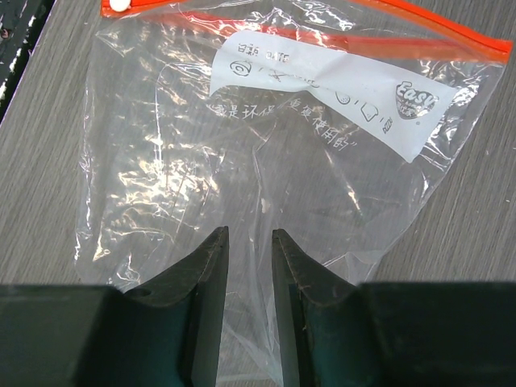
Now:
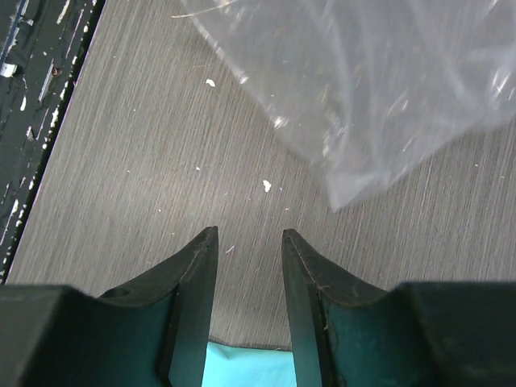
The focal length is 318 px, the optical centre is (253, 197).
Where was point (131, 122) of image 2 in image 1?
[102, 110]
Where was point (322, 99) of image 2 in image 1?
hidden
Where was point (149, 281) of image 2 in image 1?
on the gripper
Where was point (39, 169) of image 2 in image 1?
out of view
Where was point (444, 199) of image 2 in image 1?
[467, 237]
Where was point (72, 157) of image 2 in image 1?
[21, 148]
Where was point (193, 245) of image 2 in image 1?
on the gripper
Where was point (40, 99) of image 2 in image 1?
out of view
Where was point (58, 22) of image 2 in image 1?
out of view
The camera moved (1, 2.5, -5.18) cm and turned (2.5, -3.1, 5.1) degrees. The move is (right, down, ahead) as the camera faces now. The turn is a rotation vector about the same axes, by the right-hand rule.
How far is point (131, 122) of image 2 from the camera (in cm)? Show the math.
In image 1: (102, 110)
Lens distortion: small
Corrected for the turn = (102, 110) rotated by (-2.5, 3.1, -5.1) degrees = (118, 139)
Shift in y = 139 - 122 = 17 px
Pixels from centre = 139 - 197 = -58 px
Depth = (focal length * move down - pixels from centre * move ahead) / shift = (318 * 2.5 - (-58) * (-5.18)) / 17 = (795 - 300.44) / 17 = 494.56 / 17 = 29.1 cm
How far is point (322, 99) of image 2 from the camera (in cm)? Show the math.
In image 1: hidden, so can't triangulate
Depth: about 29.1 cm
